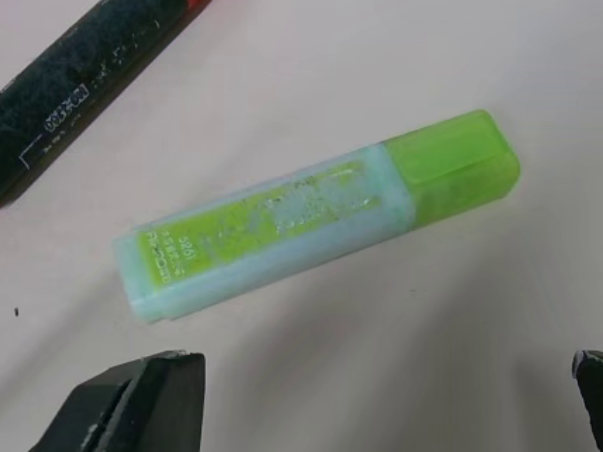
the highlighter span across (cm) ... 2.4
the highlighter max extent (cm) ... 10.2
camera range to the marker (cm) ... 14.6
d(the highlighter, the marker) (cm) ... 7.4
